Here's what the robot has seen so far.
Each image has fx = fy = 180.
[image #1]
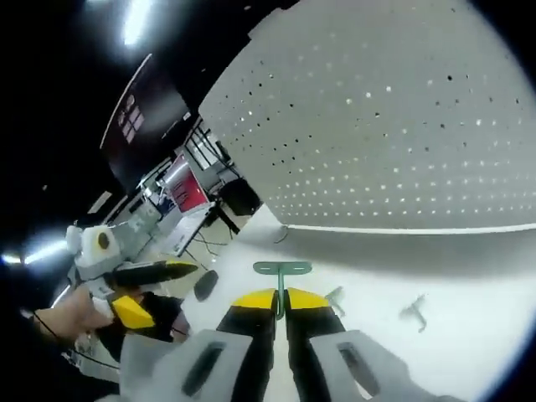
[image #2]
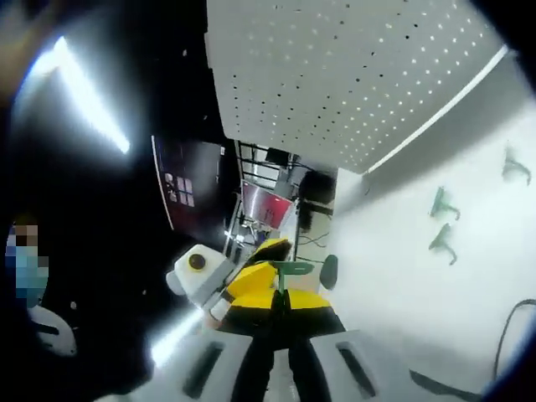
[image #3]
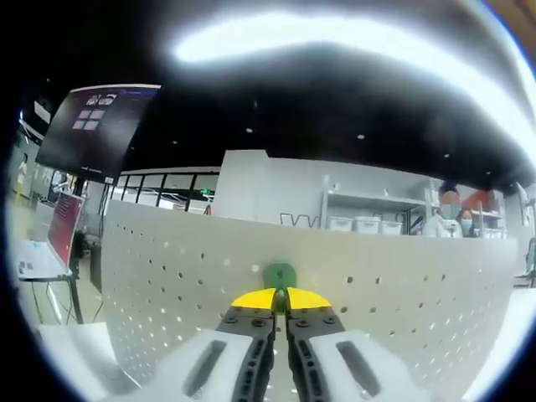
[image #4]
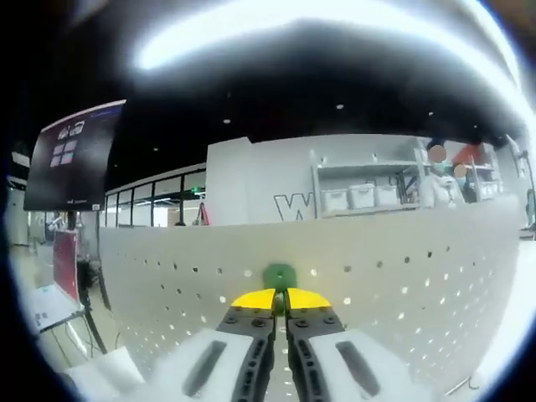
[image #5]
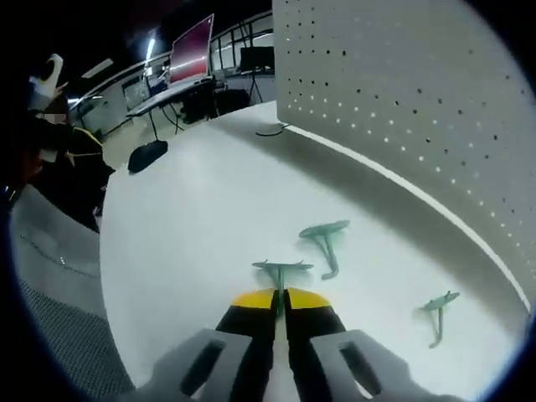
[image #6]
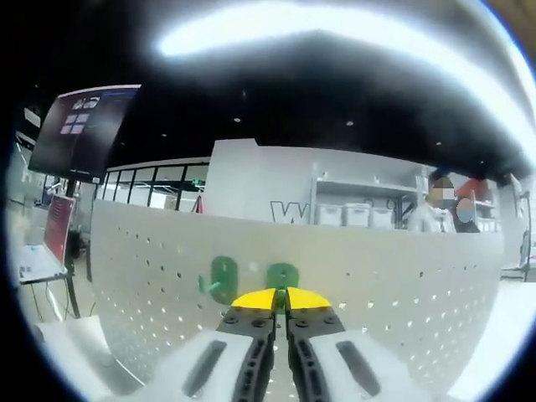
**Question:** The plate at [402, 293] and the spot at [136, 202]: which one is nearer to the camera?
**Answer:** the plate at [402, 293]

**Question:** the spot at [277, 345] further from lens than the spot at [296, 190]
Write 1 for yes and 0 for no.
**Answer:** 0

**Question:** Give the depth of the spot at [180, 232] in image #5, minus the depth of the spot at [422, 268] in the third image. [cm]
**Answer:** 5.5 cm

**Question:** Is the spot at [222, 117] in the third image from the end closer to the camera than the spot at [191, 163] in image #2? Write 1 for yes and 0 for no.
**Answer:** 0

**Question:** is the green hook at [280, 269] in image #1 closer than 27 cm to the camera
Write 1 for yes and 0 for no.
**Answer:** 1

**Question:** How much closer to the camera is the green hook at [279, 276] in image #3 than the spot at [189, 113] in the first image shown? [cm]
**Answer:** 32.6 cm

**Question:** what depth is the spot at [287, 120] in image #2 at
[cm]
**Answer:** 30.8 cm

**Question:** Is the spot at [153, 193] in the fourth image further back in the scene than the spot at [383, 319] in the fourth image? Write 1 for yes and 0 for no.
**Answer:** 1

